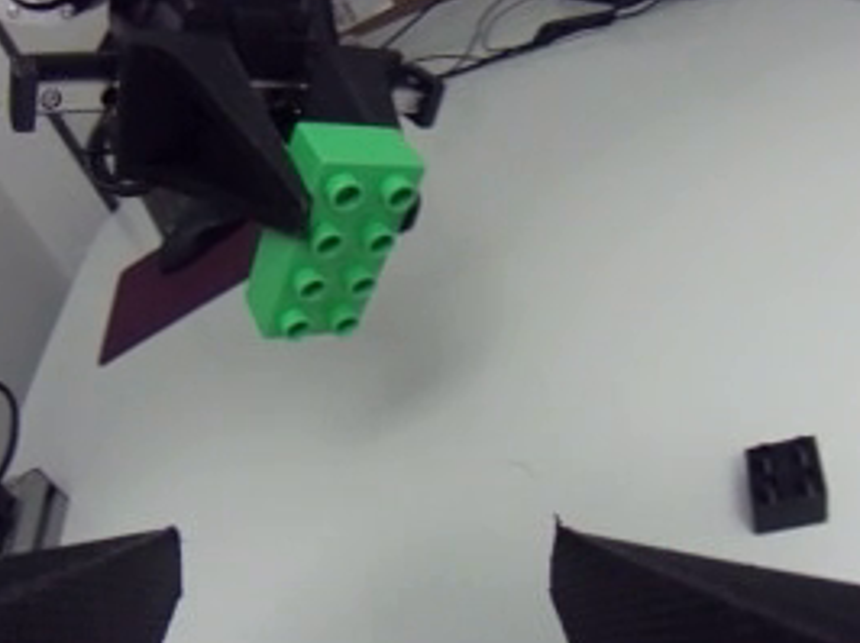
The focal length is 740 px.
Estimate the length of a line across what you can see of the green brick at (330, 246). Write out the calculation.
Actual size ≈ 6.4 cm
Edges: (303, 335), (367, 125)
Apparent size = √((367 - 303)² + (335 - 125)²) = 220 px
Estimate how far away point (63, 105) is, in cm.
21.2
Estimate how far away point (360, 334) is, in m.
0.520
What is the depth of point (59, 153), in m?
2.630
